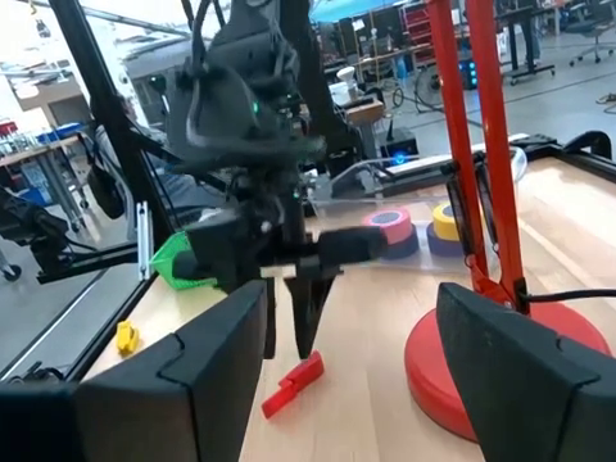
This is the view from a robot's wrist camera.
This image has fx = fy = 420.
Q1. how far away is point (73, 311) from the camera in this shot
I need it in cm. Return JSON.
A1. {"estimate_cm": 289.9}

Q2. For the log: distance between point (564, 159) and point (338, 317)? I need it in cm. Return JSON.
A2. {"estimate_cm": 49.9}

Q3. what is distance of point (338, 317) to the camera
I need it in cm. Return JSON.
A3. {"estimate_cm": 45.0}

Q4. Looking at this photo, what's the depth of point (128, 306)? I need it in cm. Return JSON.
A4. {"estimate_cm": 62.2}

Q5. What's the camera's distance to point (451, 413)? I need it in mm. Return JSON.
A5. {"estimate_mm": 282}

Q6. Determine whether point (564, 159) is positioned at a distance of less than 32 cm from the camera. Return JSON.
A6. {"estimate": false}

